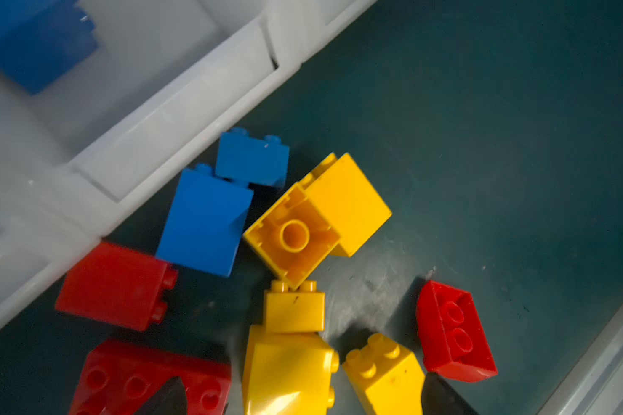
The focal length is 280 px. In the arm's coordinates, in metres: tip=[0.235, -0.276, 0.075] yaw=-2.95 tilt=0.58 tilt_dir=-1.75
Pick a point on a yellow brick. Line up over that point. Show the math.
Yellow brick: at (286, 389)
Going straight down, the gripper lands at: (282, 343)
Gap right in the image ≈ 0.001 m
Gap up in the image ≈ -0.019 m
Image right, in the arm's axes = (cos(yaw), sin(yaw)) = (cos(-2.95), sin(-2.95)) = (-0.982, -0.190)
Image up, in the arm's axes = (-sin(yaw), cos(yaw)) = (0.190, -0.982)
Move = gap right * image right + gap up * image up = 0.001 * (-0.982, -0.190) + (-0.019) * (0.190, -0.982) = (-0.005, 0.018) m
New position = tip + move = (0.235, -0.276) + (-0.005, 0.018) = (0.230, -0.258) m
Distance to move = sqrt((-0.005)^2 + 0.018^2) = 0.019 m
Lined up to begin with (within 0.02 m)? 0.019 < 0.02, so yes
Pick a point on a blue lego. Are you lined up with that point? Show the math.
Blue lego: at (202, 232)
Going straight down, the gripper lands at: (282, 343)
Gap right in the image ≈ -0.036 m
Gap up in the image ≈ 0.047 m
Image right, in the arm's axes = (cos(yaw), sin(yaw)) = (cos(-2.95), sin(-2.95)) = (-0.982, -0.190)
Image up, in the arm's axes = (-sin(yaw), cos(yaw)) = (0.190, -0.982)
Move = gap right * image right + gap up * image up = -0.036 * (-0.982, -0.190) + 0.047 * (0.190, -0.982) = (0.044, -0.039) m
New position = tip + move = (0.235, -0.276) + (0.044, -0.039) = (0.279, -0.315) m
Distance to move = sqrt(0.044^2 + (-0.039)^2) = 0.059 m
Lined up (within 0.02 m)? 0.059 >= 0.02, so no
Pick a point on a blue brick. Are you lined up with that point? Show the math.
Blue brick: at (253, 160)
Going straight down, the gripper lands at: (282, 343)
Gap right in the image ≈ -0.014 m
Gap up in the image ≈ 0.078 m
Image right, in the arm's axes = (cos(yaw), sin(yaw)) = (cos(-2.95), sin(-2.95)) = (-0.982, -0.190)
Image up, in the arm's axes = (-sin(yaw), cos(yaw)) = (0.190, -0.982)
Move = gap right * image right + gap up * image up = -0.014 * (-0.982, -0.190) + 0.078 * (0.190, -0.982) = (0.029, -0.074) m
New position = tip + move = (0.235, -0.276) + (0.029, -0.074) = (0.264, -0.350) m
Distance to move = sqrt(0.029^2 + (-0.074)^2) = 0.079 m
Lined up (within 0.02 m)? 0.079 >= 0.02, so no
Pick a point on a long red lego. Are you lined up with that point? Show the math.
Long red lego: at (457, 354)
Going straight down, the gripper lands at: (282, 343)
Gap right in the image ≈ 0.102 m
Gap up in the image ≈ -0.018 m
Image right, in the arm's axes = (cos(yaw), sin(yaw)) = (cos(-2.95), sin(-2.95)) = (-0.982, -0.190)
Image up, in the arm's axes = (-sin(yaw), cos(yaw)) = (0.190, -0.982)
Move = gap right * image right + gap up * image up = 0.102 * (-0.982, -0.190) + (-0.018) * (0.190, -0.982) = (-0.104, -0.002) m
New position = tip + move = (0.235, -0.276) + (-0.104, -0.002) = (0.131, -0.278) m
Distance to move = sqrt((-0.104)^2 + (-0.002)^2) = 0.104 m
Lined up (within 0.02 m)? 0.104 >= 0.02, so no
